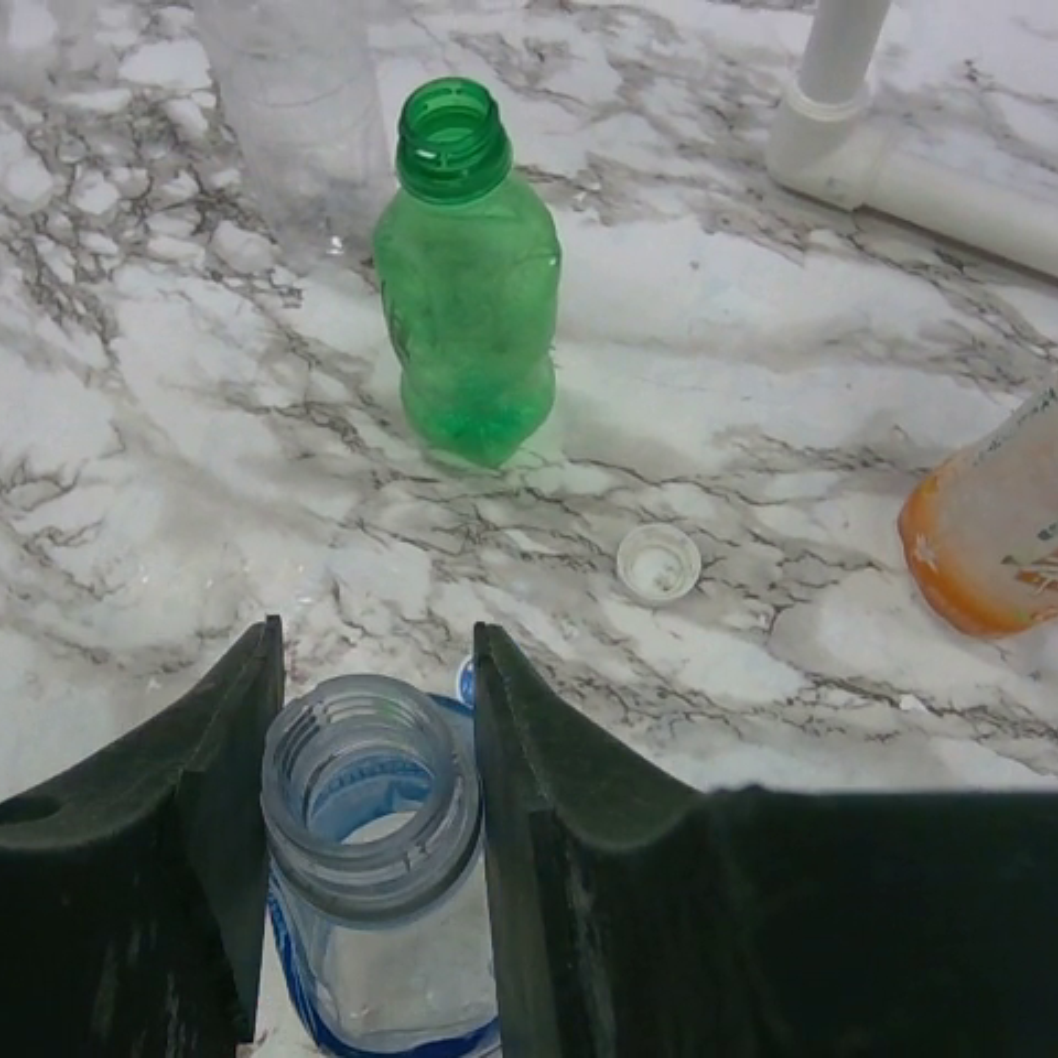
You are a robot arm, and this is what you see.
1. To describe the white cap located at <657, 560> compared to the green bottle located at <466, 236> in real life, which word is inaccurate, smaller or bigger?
Bigger.
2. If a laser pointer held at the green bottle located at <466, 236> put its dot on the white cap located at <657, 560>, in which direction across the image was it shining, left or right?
Right.
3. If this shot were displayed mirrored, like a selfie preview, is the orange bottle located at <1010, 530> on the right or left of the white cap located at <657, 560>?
Left.
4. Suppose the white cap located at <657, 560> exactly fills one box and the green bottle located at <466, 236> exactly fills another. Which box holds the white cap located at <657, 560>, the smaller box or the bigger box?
The smaller box.
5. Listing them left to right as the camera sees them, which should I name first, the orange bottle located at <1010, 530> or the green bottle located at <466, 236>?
The green bottle.
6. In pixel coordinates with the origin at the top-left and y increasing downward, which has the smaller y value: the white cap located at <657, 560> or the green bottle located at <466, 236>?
The green bottle.
